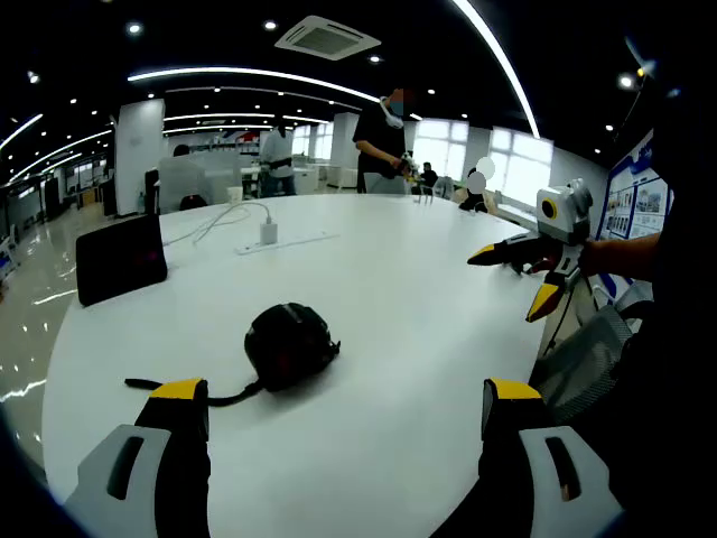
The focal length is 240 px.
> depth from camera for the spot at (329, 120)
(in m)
5.825 m
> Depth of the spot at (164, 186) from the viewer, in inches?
32.5 in
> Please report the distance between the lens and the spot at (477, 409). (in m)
0.223 m
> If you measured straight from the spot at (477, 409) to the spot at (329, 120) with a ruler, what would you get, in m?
7.295 m
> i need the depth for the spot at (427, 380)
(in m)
0.265 m
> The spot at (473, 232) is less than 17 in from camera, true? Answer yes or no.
No
